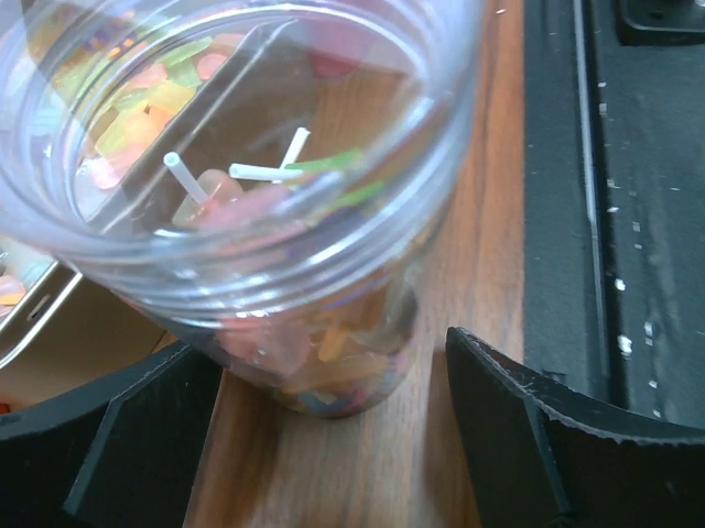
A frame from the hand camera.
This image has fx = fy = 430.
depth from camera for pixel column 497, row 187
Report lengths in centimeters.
Around 18.7 cm
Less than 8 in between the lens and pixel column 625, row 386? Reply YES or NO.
YES
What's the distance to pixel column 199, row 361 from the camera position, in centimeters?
Around 12.4 cm
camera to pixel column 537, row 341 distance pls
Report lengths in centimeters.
Around 17.2 cm
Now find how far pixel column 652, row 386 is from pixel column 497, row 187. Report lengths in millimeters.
Around 95 mm
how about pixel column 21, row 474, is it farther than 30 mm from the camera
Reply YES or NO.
YES
